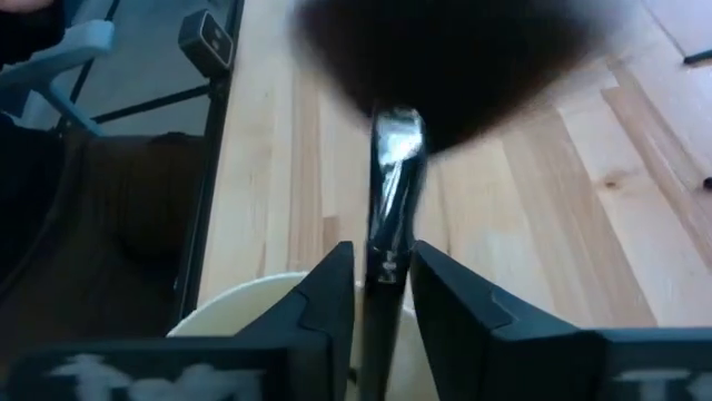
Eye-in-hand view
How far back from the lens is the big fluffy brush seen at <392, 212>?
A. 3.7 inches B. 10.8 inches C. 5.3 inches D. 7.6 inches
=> A. 3.7 inches
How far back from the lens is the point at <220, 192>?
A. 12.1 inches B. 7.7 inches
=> A. 12.1 inches
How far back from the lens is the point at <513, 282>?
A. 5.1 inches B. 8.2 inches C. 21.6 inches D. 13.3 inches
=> B. 8.2 inches
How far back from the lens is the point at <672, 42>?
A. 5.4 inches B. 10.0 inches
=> B. 10.0 inches
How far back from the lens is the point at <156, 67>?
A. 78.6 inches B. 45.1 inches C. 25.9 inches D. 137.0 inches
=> A. 78.6 inches
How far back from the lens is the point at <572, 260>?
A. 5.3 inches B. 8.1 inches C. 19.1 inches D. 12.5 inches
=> B. 8.1 inches
